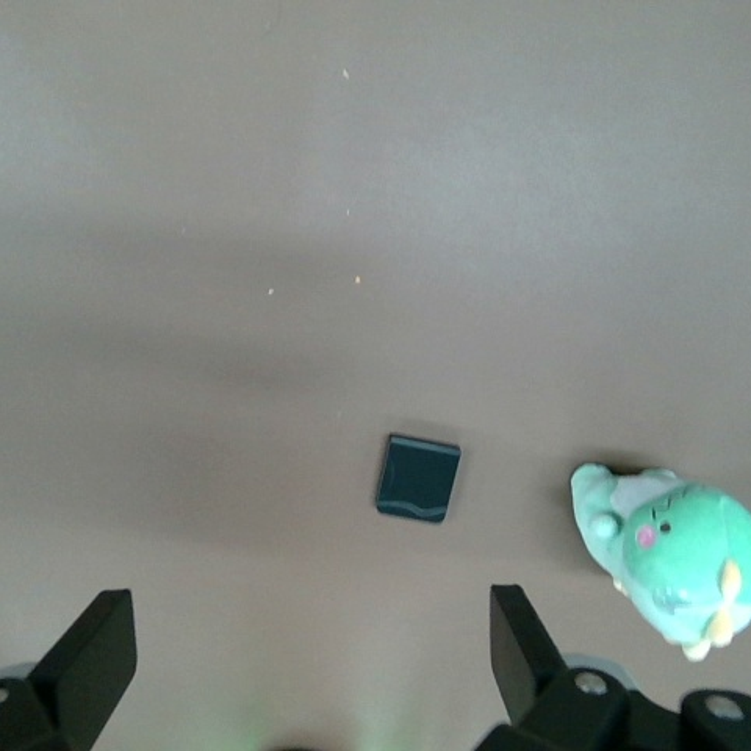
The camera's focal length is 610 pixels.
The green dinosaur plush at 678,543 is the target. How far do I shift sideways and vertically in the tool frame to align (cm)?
25.7 to the right and 9.7 down
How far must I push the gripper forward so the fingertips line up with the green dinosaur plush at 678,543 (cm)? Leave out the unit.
27.3
